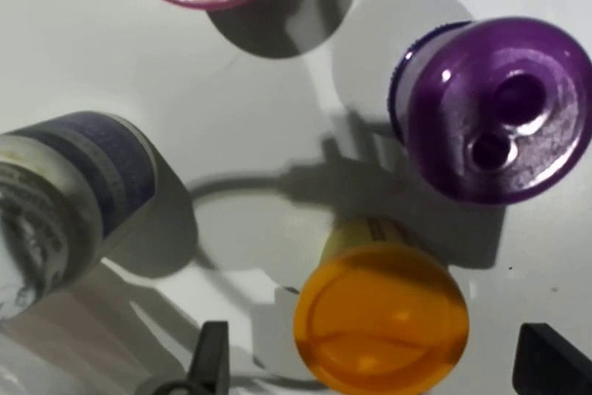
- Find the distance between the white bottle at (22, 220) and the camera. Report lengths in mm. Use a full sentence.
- The range from the camera to the white bottle at (22, 220) is 126 millimeters.
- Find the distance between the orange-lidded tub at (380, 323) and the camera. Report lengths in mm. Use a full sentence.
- The range from the camera to the orange-lidded tub at (380, 323) is 162 millimeters.
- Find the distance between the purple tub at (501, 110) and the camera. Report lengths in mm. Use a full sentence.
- The range from the camera to the purple tub at (501, 110) is 130 millimeters.
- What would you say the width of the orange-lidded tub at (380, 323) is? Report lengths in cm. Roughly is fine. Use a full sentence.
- A grasp on the orange-lidded tub at (380, 323) requires a jaw opening of about 5 centimeters.
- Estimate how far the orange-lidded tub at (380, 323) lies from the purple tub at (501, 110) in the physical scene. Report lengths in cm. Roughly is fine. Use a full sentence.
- The distance from the purple tub at (501, 110) to the orange-lidded tub at (380, 323) is 7 centimeters.
